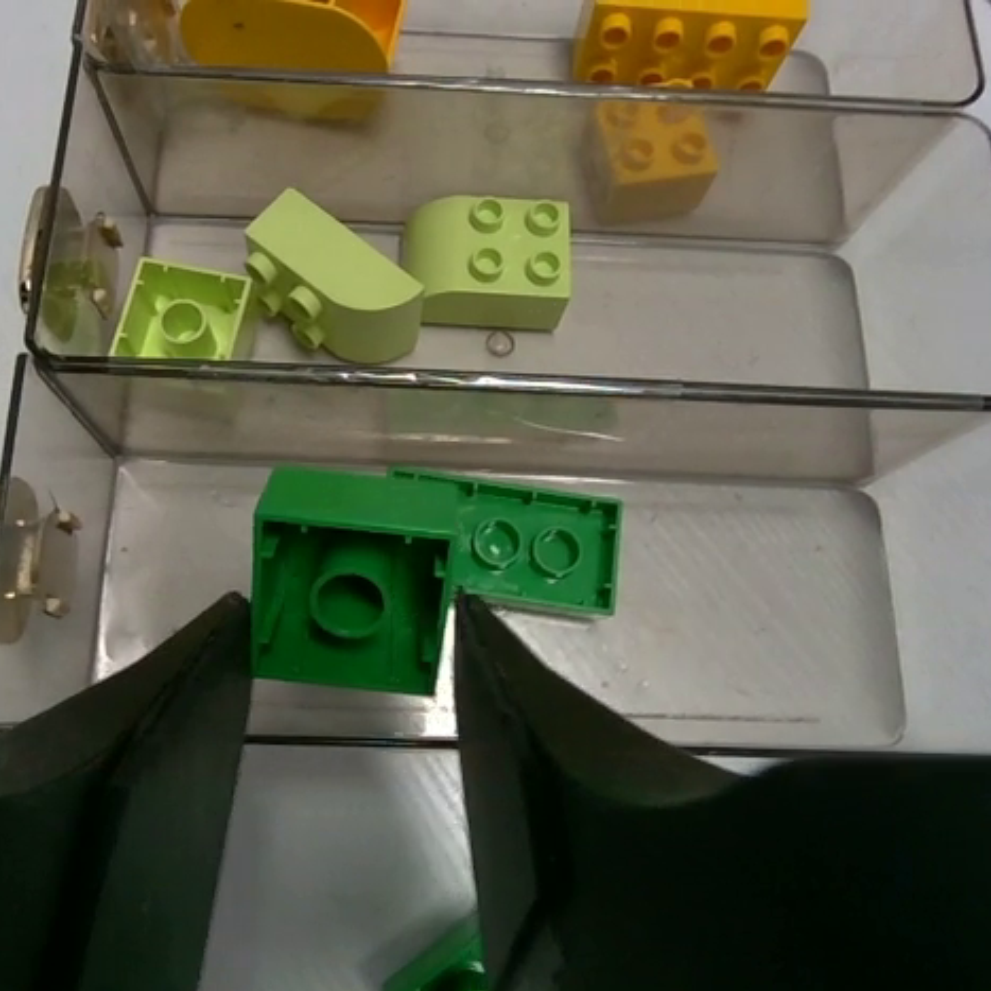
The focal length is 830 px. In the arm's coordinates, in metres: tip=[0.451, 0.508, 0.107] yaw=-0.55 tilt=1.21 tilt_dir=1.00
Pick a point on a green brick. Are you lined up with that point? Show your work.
Green brick: at (185, 313)
Where the gripper would land if lowered straight down: (351, 614)
Gap right in the picture ≈ -0.048 m
Gap up in the picture ≈ 0.095 m
Picture right, in the arm's axes = (cos(yaw), sin(yaw)) = (cos(-0.55), sin(-0.55)) = (0.853, -0.523)
Picture up, in the arm's axes = (-sin(yaw), cos(yaw)) = (0.523, 0.853)
Move = gap right * picture right + gap up * picture up = -0.048 * (0.853, -0.523) + 0.095 * (0.523, 0.853) = (0.009, 0.106) m
Target = tip + move = (0.451, 0.508) + (0.009, 0.106) = (0.460, 0.614) m
Distance to move = sqrt(0.009^2 + 0.106^2) = 0.106 m
Lined up (within 0.02 m)? 0.106 >= 0.02, so no
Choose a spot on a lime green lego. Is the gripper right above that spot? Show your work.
Lime green lego: at (351, 302)
Where the gripper would land if lowered straight down: (351, 614)
Gap right in the picture ≈ -0.002 m
Gap up in the picture ≈ 0.091 m
Picture right, in the arm's axes = (cos(yaw), sin(yaw)) = (cos(-0.55), sin(-0.55)) = (0.853, -0.523)
Picture up, in the arm's axes = (-sin(yaw), cos(yaw)) = (0.523, 0.853)
Move = gap right * picture right + gap up * picture up = -0.002 * (0.853, -0.523) + 0.091 * (0.523, 0.853) = (0.046, 0.079) m
Target = tip + move = (0.451, 0.508) + (0.046, 0.079) = (0.497, 0.587) m
Distance to move = sqrt(0.046^2 + 0.079^2) = 0.091 m
Lined up (within 0.02 m)? 0.091 >= 0.02, so no
